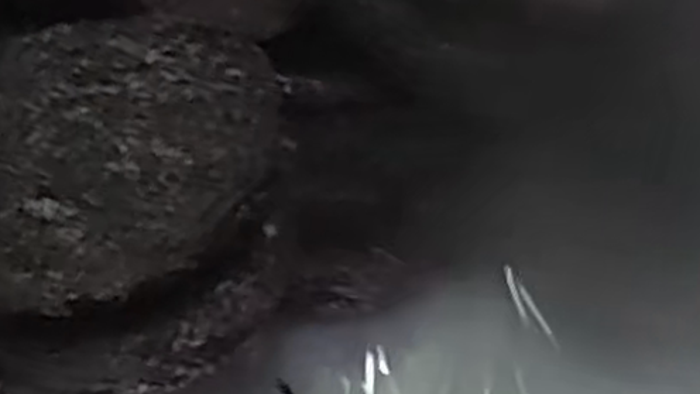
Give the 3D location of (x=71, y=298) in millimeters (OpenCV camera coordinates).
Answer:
(-136, 50, 533)

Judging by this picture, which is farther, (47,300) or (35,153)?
(35,153)

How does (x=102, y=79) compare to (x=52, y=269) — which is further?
(x=102, y=79)

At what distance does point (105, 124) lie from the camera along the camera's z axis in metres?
0.608

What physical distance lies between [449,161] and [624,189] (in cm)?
10.6

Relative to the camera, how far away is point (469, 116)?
0.736m

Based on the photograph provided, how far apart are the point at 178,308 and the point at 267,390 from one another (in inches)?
3.75

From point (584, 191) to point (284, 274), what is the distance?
8.84 inches

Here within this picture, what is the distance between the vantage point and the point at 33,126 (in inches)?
24.32

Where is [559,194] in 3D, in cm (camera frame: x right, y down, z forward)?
(12.8, -0.2, 71.5)

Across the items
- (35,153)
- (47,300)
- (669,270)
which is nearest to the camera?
(47,300)

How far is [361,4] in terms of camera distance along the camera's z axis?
754 millimetres

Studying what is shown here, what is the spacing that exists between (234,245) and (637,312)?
0.822ft

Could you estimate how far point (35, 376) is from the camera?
595mm

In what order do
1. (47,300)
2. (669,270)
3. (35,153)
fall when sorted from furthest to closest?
(669,270) → (35,153) → (47,300)

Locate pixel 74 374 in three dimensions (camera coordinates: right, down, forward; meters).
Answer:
(-0.151, 0.098, 0.599)

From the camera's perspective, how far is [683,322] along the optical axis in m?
0.658

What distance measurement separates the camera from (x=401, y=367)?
64.6cm

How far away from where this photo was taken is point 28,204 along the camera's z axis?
57.9cm

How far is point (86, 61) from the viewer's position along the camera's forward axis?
644 millimetres

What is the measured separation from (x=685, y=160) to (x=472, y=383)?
198 mm

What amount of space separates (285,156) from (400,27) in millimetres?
215
